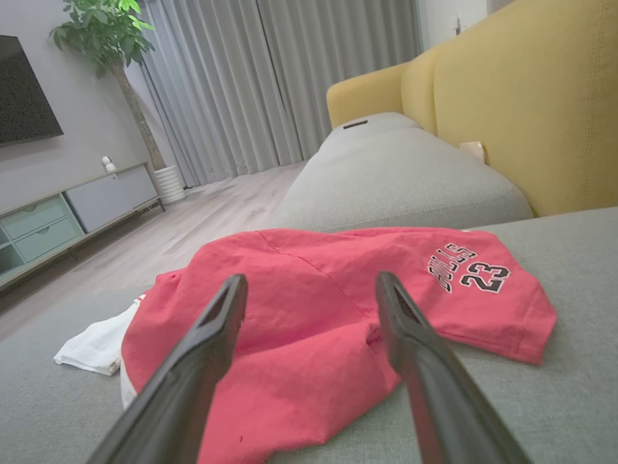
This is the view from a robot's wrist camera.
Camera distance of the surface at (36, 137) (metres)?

Approximately 2.27 meters.

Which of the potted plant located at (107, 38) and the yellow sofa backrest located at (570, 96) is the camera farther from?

The potted plant.

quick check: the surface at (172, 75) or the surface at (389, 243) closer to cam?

The surface at (389, 243).

